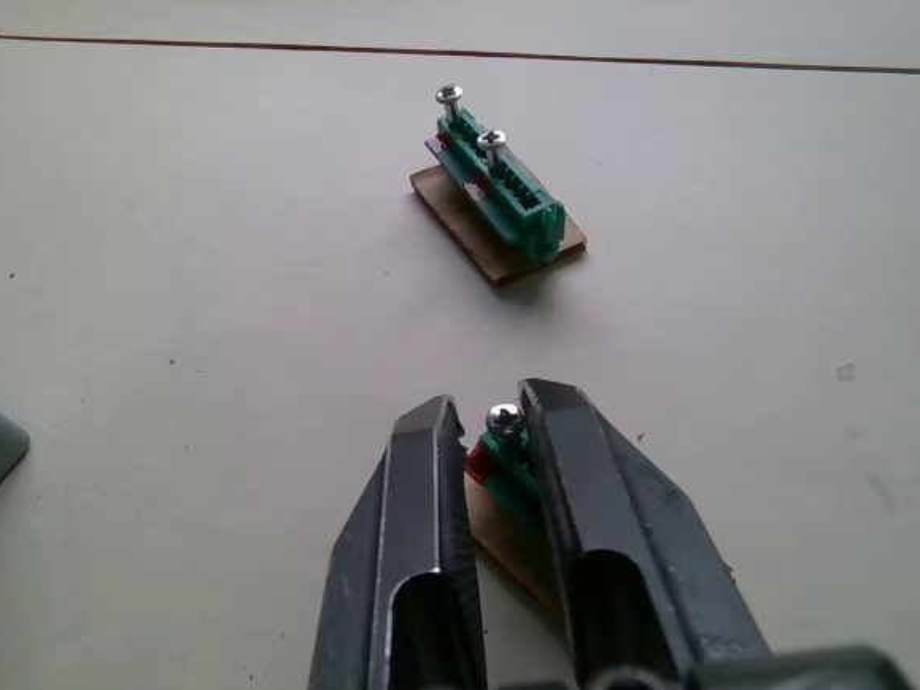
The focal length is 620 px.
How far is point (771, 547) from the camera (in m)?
0.107
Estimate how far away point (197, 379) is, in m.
0.130
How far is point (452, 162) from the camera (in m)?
0.147
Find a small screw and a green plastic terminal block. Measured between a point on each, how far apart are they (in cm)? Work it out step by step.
Small screw: at (450, 94), depth ≈ 14.4 cm
Green plastic terminal block: at (514, 202), depth ≈ 13.1 cm
Offset in the image plane ≈ 3.2 cm
Depth offset = 14.4 - 13.1 = 1.3 cm
Straight-line distance = √(offset in the image plane² + depth offset²) = √(3.2² + 1.3²) = 3.5 cm
